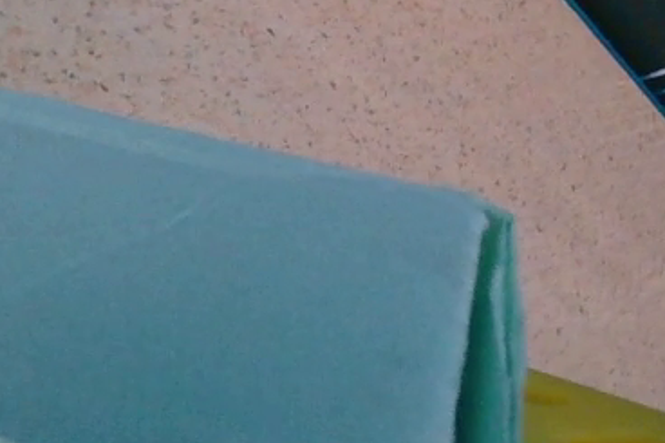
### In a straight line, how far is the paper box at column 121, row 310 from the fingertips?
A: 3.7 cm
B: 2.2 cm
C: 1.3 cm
A: 3.7 cm

